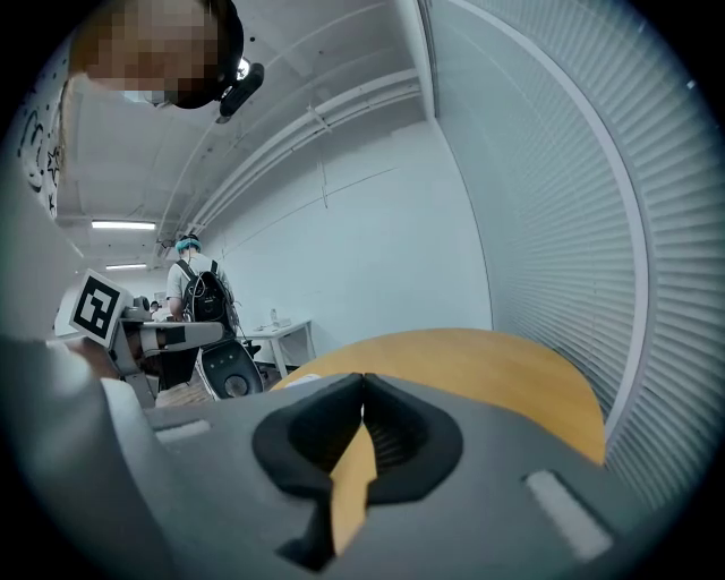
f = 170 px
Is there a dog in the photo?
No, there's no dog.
how about the table at (486, 364), is it farther than 0.7 feet from the camera
Answer yes or no.
yes
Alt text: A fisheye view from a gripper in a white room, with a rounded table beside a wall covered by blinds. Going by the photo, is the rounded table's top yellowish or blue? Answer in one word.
Yellowish
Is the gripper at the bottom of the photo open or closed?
The gripper looks closed, with its two black fingertips meeting.
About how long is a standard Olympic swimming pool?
An Olympic swimming pool is 50 metres long.
